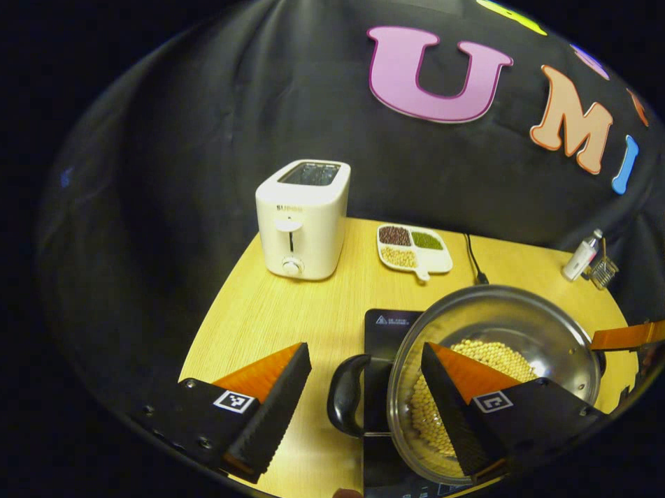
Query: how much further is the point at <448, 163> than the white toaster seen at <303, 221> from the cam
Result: 12.7 centimetres
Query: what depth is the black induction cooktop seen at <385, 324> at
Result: 24.0 centimetres
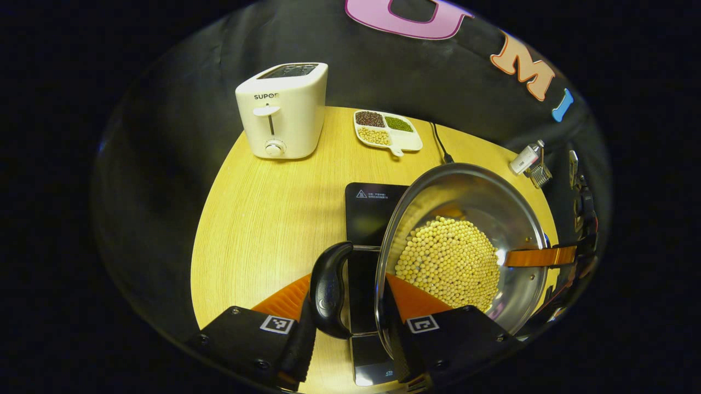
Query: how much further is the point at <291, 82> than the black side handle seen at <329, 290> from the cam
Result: 6.1 centimetres
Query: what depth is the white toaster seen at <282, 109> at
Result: 18.6 centimetres
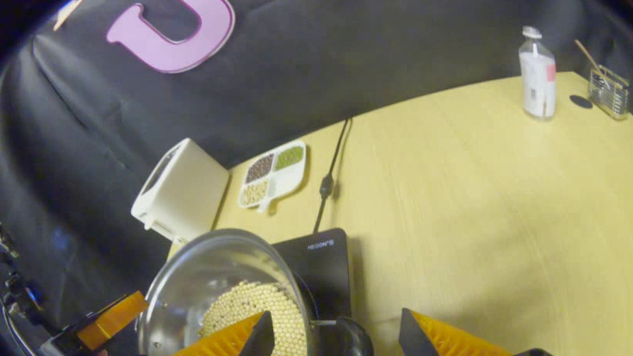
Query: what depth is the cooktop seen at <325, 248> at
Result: 24.8 centimetres
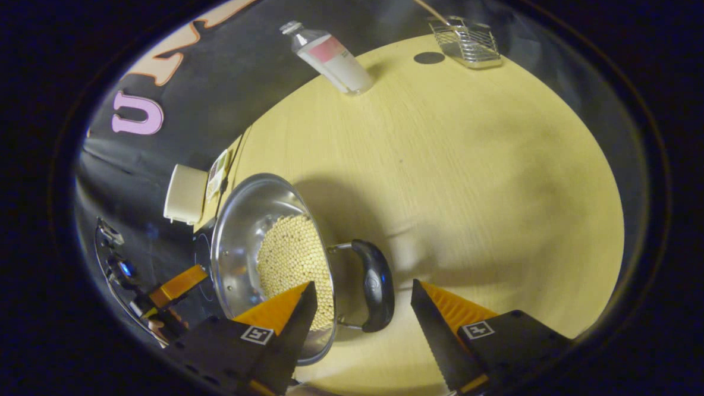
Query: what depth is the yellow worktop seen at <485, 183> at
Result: 16.5 centimetres
